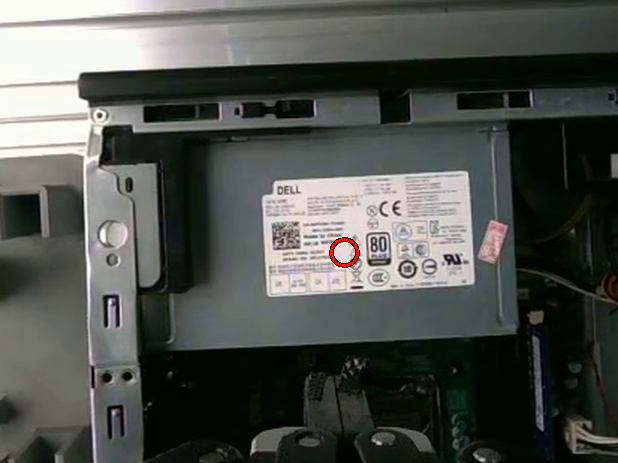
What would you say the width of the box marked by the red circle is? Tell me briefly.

Edge to edge, the box marked by the red circle spans 7.7 centimetres.

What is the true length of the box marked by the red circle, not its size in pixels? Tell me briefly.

At its longest, the box marked by the red circle measures roughly 12.4 centimetres.

